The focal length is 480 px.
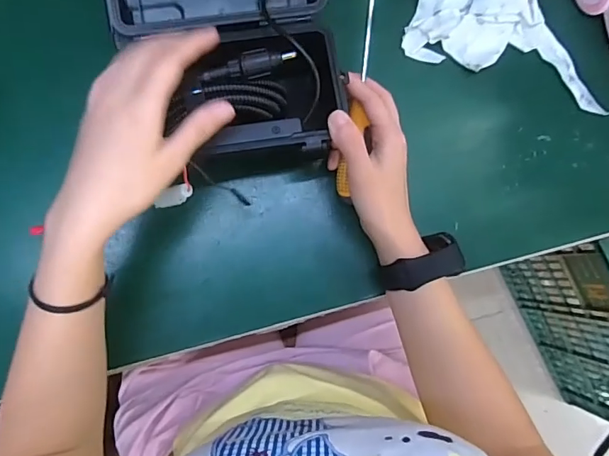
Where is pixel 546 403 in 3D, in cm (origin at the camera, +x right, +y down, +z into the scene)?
(53.8, 39.0, 115.6)

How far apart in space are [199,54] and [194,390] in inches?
14.88

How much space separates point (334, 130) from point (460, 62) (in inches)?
7.25

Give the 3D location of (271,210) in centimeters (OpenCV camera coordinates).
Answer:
(-3.4, -1.7, 45.2)

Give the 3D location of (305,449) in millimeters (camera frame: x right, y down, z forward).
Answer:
(-1, 124, 279)

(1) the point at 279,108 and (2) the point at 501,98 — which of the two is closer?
(1) the point at 279,108

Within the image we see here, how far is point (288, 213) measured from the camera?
454 mm

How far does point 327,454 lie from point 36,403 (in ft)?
0.678

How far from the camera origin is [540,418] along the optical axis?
1.174 m

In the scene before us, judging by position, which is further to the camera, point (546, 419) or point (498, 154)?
point (546, 419)

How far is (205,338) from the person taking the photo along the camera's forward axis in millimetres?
429

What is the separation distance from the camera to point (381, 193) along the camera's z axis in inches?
15.53

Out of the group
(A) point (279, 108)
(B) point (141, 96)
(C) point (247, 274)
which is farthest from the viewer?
(C) point (247, 274)

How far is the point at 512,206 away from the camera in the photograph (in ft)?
1.579

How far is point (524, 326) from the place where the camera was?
3.824ft

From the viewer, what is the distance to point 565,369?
1.113 meters

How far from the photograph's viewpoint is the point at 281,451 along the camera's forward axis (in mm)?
278

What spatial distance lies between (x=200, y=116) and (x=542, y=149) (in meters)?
0.338

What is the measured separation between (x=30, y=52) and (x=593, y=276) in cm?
93.0

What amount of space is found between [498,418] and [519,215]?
19.1 centimetres

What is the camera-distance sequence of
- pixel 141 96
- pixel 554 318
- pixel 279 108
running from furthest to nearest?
pixel 554 318 > pixel 279 108 > pixel 141 96

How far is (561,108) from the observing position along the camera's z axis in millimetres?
479

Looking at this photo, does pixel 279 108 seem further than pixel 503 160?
No
